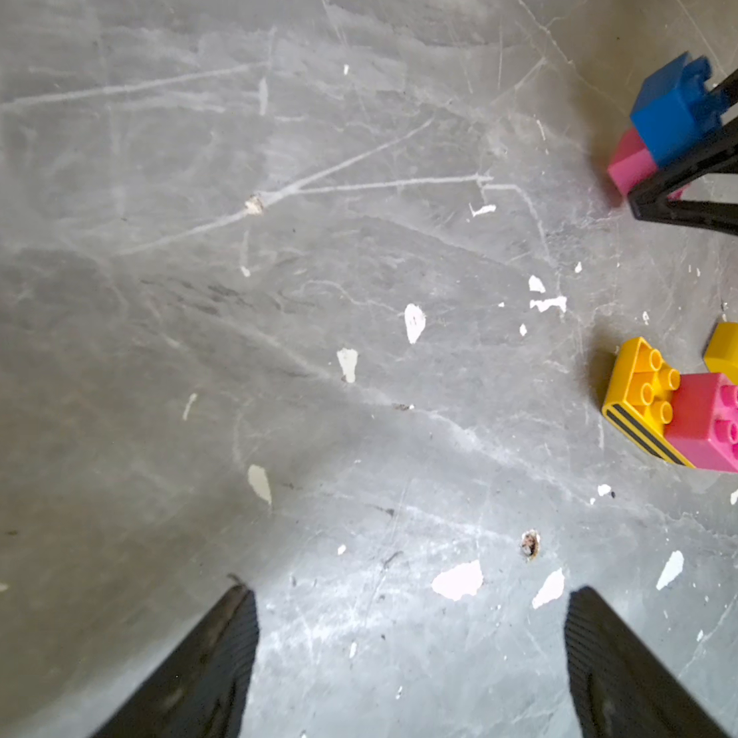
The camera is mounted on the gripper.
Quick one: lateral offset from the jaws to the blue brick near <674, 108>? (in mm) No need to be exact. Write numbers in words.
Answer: right one hundred six millimetres
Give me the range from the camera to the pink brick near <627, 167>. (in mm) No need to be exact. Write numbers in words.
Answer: two hundred one millimetres
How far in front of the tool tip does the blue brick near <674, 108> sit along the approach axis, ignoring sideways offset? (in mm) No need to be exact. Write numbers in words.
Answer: one hundred thirty-six millimetres
